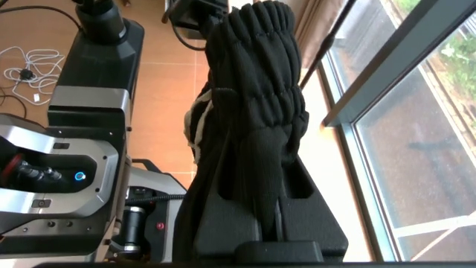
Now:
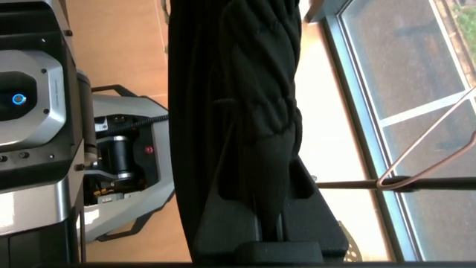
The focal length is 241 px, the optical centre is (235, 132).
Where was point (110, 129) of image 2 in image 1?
[130, 198]
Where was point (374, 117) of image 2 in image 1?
[389, 227]
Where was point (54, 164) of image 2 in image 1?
[89, 236]
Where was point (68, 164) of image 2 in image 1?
[99, 238]
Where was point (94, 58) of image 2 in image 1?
[132, 132]
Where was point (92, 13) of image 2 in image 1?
[142, 96]
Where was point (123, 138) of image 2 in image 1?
[139, 209]
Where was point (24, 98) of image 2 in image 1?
[83, 176]
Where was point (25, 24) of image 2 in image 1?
[102, 121]
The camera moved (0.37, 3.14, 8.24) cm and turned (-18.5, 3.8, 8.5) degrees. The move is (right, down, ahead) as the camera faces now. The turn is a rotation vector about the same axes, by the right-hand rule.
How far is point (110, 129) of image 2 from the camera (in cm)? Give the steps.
In image 1: (130, 198)
Lens distortion: small
Corrected for the turn = (130, 198) rotated by (18.5, -3.8, -8.5) degrees = (121, 135)
Disparity in x = 121 - 110 = 11 px
Pixels from centre = 121 - 235 = -114 px
Depth = (focal length · move right - pixels from centre · move ahead) / disparity = (241 · 0.37 - (-114) · 8.24) / 11 = (89.17 - (-939.36)) / 11 = 1028.53 / 11 = 93.5 cm
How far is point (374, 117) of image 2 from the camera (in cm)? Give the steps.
In image 1: (389, 227)
Lens distortion: small
Corrected for the turn = (389, 227) rotated by (18.5, -3.8, -8.5) degrees = (366, 123)
Disparity in x = 366 - 374 = -8 px, too small to triangulate
Depth ≈ 127.0 cm
